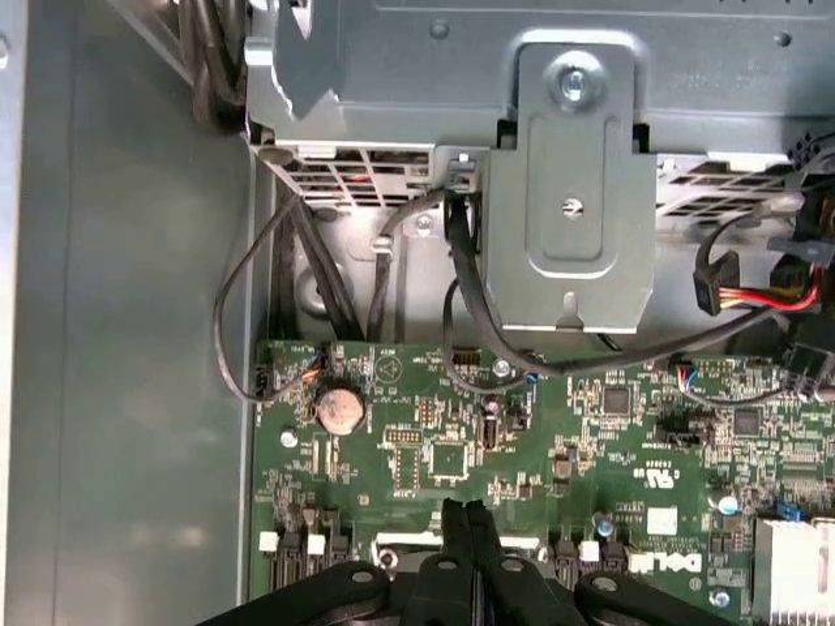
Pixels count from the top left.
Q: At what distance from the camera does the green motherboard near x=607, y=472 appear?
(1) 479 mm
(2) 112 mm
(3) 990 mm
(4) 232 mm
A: (4) 232 mm
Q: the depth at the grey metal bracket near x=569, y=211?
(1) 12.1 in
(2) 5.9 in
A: (2) 5.9 in
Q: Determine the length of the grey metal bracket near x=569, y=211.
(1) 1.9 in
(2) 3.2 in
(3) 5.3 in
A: (2) 3.2 in
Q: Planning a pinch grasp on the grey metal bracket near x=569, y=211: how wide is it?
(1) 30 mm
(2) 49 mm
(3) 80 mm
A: (2) 49 mm
